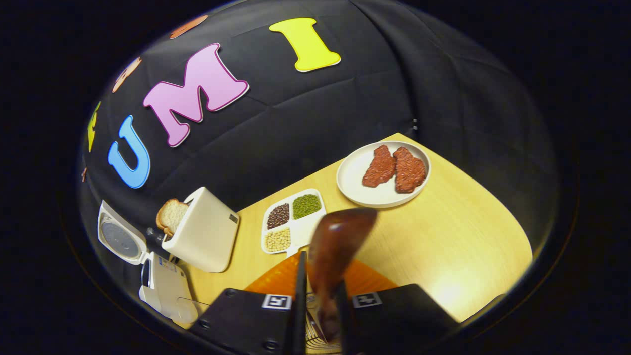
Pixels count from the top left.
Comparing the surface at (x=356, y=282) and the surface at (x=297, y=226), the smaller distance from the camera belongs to the surface at (x=356, y=282).
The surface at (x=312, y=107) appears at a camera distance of 46.9 centimetres.
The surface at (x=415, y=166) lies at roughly 27.1 centimetres from the camera.
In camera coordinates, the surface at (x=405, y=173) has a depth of 27.2 centimetres.
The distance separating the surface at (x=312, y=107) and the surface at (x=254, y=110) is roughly 18.2 centimetres.
